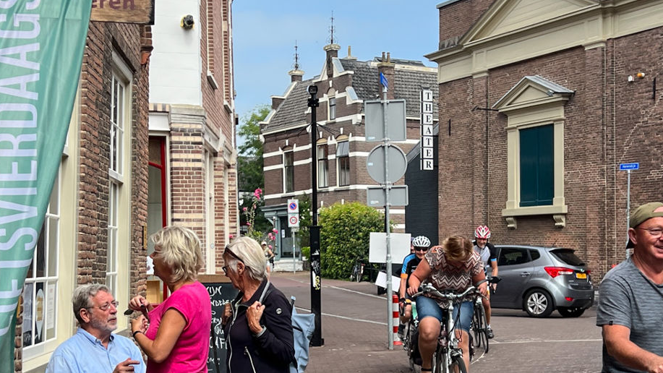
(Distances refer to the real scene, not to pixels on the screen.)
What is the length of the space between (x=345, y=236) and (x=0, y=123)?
4042 centimetres

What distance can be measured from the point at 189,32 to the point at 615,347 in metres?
13.1

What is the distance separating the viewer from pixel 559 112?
26.6 meters

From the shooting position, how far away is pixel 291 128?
59.0 m

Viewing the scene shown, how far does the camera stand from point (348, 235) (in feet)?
143

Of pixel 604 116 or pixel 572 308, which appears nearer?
pixel 572 308

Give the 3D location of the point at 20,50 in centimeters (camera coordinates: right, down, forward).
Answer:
(-108, -47, 334)

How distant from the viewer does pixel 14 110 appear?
10.8ft

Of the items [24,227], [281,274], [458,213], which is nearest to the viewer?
[24,227]

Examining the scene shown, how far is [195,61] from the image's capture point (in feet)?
53.3

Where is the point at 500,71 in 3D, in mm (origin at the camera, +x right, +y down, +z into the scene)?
(5048, -3420, 28985)

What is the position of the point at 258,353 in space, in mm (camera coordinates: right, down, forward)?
(-364, 833, 4694)

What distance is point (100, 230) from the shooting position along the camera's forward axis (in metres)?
7.49

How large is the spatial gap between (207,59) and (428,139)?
63.5 feet

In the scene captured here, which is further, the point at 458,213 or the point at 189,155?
the point at 458,213

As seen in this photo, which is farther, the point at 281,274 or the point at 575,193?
the point at 281,274

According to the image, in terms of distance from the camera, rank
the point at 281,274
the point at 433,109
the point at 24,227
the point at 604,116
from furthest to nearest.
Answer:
1. the point at 281,274
2. the point at 433,109
3. the point at 604,116
4. the point at 24,227

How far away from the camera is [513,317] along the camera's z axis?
20563 mm

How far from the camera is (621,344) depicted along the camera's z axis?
13.1 ft

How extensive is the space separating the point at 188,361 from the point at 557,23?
23.8m

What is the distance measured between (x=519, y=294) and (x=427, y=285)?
42.5 ft

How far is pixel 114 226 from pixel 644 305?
5.99m

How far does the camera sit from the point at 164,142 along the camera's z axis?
16.4 metres
